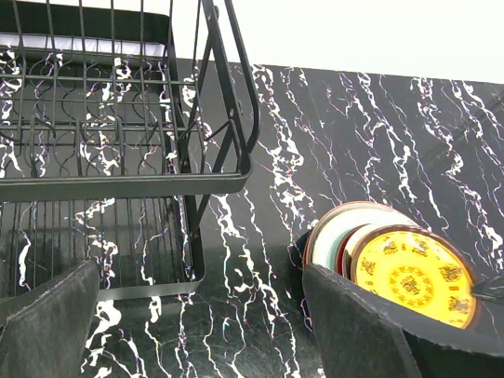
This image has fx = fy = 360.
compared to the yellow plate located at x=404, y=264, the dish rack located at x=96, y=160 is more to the left in this shot.
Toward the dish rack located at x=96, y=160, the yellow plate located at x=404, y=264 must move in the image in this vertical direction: up.
